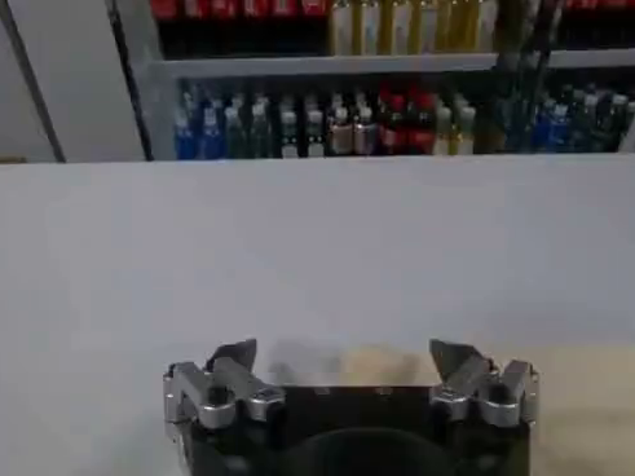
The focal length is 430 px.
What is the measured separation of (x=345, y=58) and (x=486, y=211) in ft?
2.685

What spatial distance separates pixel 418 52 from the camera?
3.599 ft

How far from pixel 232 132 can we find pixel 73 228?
858mm

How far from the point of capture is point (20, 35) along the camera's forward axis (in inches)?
60.83

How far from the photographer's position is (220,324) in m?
0.262

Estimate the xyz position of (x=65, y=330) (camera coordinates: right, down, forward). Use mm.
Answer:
(-154, 56, 259)

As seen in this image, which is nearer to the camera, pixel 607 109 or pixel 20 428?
pixel 20 428

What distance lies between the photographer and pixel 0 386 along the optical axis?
0.742 feet

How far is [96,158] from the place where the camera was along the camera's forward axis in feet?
5.950

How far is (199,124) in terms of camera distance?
1188mm

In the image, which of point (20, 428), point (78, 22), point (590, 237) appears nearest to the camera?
point (20, 428)

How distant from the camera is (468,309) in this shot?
27.1 cm

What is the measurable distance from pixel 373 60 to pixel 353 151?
253 millimetres

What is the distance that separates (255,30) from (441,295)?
3.251 feet

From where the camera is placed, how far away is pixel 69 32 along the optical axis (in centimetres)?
154.8

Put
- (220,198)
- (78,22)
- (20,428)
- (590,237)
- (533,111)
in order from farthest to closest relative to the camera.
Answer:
1. (78,22)
2. (533,111)
3. (220,198)
4. (590,237)
5. (20,428)

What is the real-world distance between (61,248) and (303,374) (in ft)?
0.730

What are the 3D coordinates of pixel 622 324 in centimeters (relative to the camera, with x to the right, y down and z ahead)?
(18.8, 5.3, 25.9)

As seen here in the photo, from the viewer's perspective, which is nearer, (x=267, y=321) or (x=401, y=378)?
(x=401, y=378)

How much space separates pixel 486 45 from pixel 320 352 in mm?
1106

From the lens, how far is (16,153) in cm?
178.6

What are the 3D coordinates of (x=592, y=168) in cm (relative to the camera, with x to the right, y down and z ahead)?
(27.6, -6.9, 42.5)

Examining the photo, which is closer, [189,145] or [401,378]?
[401,378]
